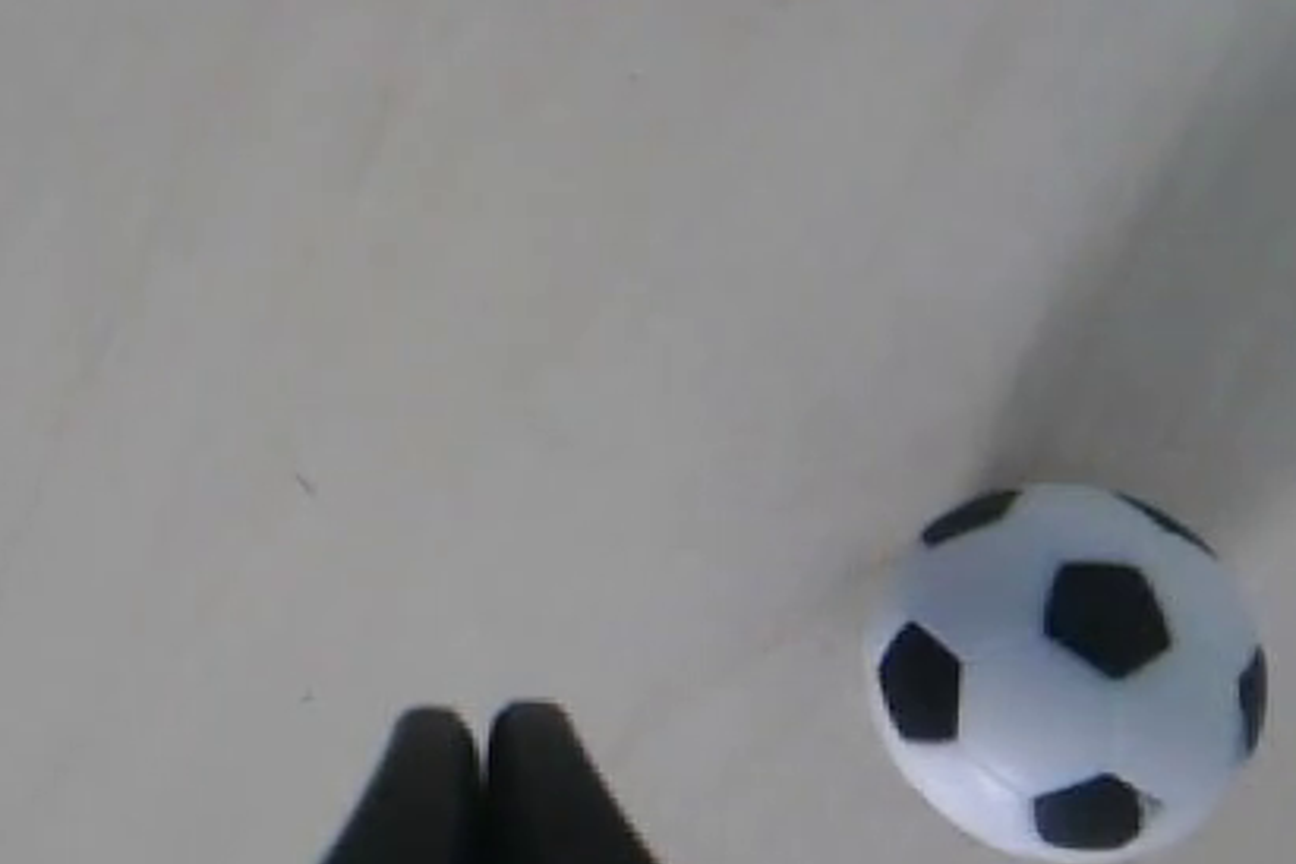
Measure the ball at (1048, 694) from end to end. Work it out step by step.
Real size ~ 3.4 cm
Edges: (956, 823), (1173, 520)
Size in pixels = sqrt((1173 - 956)**2 + (823 - 520)**2) = 373 px
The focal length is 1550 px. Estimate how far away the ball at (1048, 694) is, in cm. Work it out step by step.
Depth = focal length * real size / size in pixels = 1550 * 3.4 / 373 = 14.1 cm
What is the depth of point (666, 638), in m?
0.171
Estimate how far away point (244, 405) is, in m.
0.172
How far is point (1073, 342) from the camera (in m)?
0.160
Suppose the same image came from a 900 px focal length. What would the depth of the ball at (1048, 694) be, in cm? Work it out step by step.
Depth = focal length * real size / size in pixels = 900 * 3.4 / 373 = 8.2 cm
